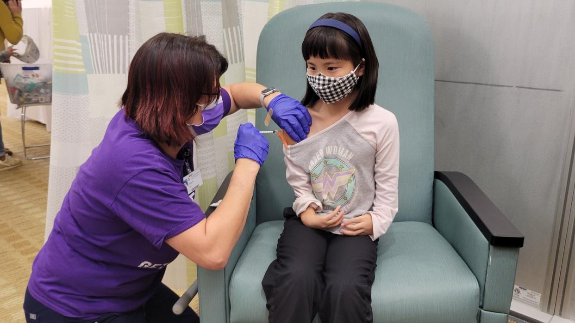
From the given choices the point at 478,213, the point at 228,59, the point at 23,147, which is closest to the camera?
the point at 478,213

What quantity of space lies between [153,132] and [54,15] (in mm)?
658

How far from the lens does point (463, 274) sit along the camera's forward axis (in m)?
1.17

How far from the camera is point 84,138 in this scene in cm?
148

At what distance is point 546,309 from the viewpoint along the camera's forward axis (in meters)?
1.68

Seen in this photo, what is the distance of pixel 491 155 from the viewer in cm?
168

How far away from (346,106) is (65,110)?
2.80 ft

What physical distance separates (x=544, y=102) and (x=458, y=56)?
33cm

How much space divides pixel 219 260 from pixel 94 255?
0.92 ft

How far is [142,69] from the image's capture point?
38.0 inches

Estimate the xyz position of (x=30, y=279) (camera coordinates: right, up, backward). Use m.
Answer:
(-0.61, -0.28, -1.09)

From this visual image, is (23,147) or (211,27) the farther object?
(23,147)

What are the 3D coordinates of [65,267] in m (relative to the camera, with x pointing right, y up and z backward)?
(-0.50, -0.24, -1.03)

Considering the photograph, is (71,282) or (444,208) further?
(444,208)

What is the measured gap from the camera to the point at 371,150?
1293 mm

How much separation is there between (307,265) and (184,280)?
0.90m

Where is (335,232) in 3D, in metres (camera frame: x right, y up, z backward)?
(0.14, -0.20, -1.30)

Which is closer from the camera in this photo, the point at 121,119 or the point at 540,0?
the point at 121,119

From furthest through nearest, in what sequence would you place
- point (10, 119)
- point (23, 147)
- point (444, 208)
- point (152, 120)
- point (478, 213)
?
point (10, 119), point (23, 147), point (444, 208), point (478, 213), point (152, 120)

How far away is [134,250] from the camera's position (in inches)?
40.8

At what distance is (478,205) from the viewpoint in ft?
4.07

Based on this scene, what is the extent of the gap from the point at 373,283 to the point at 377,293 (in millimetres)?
38

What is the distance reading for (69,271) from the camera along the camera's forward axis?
3.39 ft
